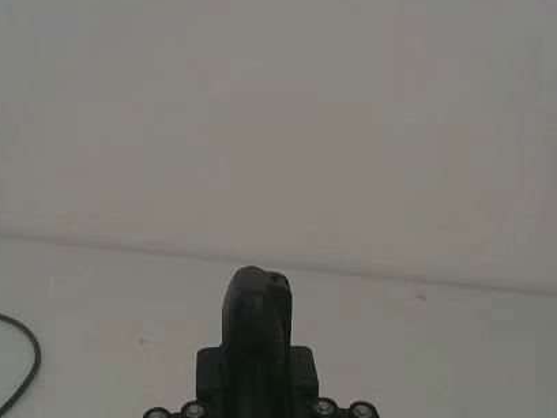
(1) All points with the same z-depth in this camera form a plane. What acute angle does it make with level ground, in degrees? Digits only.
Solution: 69
